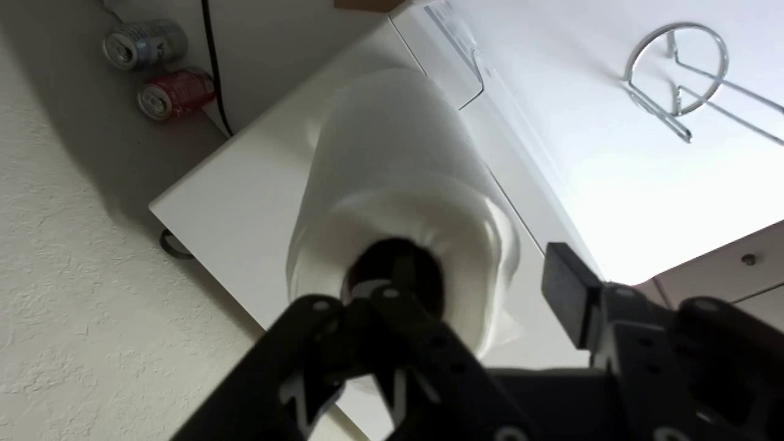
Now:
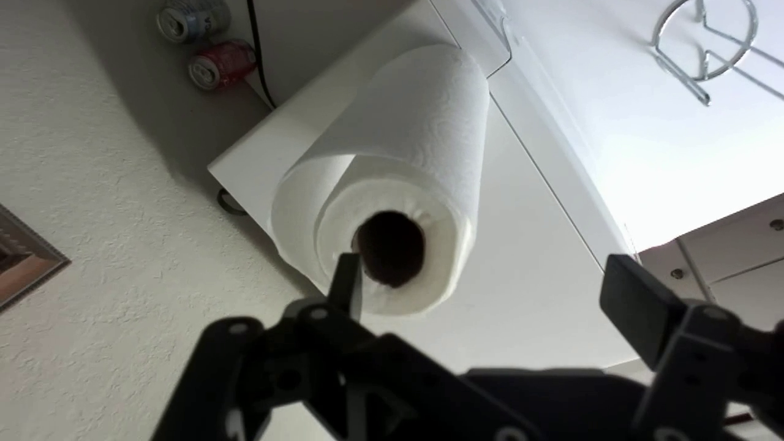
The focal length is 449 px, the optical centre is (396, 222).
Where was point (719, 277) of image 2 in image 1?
hidden
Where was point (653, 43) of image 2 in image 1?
[625, 78]
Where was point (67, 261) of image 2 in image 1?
out of view
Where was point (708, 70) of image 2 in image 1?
[681, 105]
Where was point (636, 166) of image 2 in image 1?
[612, 202]
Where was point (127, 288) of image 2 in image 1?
[42, 348]
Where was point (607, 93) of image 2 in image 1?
[582, 128]
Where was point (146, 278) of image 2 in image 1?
[67, 336]
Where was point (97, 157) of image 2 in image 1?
[16, 194]
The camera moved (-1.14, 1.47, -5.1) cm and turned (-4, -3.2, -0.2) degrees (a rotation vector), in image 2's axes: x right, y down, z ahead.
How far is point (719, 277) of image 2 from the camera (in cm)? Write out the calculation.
Same point in image 1: hidden, so can't triangulate
Depth by eye ≈ 114.9 cm
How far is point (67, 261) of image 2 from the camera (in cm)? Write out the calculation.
Same point in image 1: out of view, so can't triangulate
Depth by eye ≈ 46.2 cm
